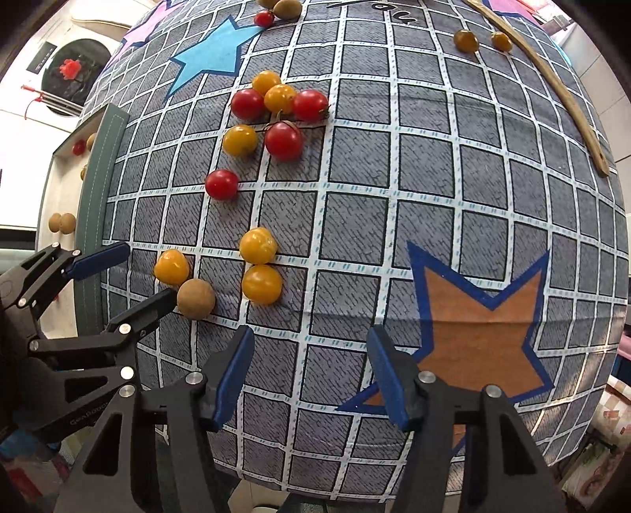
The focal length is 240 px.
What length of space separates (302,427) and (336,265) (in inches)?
4.14

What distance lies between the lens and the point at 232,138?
0.412 ft

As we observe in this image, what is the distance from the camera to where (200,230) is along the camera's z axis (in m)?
0.149

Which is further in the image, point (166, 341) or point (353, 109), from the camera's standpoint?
point (166, 341)

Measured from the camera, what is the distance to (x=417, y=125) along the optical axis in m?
0.119

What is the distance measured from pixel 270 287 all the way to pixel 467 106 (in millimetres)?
174

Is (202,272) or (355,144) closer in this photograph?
(355,144)

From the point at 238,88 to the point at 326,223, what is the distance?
132 mm

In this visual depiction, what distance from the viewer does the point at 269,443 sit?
5.44 inches

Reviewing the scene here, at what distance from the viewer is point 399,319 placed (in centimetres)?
12.3

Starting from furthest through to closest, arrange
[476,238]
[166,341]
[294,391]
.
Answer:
[166,341]
[294,391]
[476,238]

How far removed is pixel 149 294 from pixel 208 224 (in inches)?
3.09

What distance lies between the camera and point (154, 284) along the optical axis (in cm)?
15.8

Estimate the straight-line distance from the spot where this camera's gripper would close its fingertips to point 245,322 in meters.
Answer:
0.041

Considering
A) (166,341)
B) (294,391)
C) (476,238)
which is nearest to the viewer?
(476,238)

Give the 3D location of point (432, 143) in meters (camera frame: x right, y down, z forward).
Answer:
(0.073, -0.074, 0.117)

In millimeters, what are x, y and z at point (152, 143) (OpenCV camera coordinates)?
(-140, -112, 161)

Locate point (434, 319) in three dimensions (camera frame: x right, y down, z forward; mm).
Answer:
(68, 28, 119)

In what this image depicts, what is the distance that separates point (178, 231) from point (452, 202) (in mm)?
177

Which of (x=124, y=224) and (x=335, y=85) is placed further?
(x=124, y=224)

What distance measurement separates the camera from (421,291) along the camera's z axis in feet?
0.396

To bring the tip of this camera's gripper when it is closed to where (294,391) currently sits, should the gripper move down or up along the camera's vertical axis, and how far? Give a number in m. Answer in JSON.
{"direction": "down", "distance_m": 0.038}

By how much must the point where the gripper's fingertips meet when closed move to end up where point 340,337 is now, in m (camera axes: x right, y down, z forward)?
(0.016, 0.001, 0.001)

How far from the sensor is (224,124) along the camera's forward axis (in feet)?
0.477

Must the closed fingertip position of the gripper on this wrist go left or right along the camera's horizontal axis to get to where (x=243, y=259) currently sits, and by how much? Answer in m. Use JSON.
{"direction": "left", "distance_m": 0.041}

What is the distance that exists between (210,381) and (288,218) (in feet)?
0.311

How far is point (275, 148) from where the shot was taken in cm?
12.2
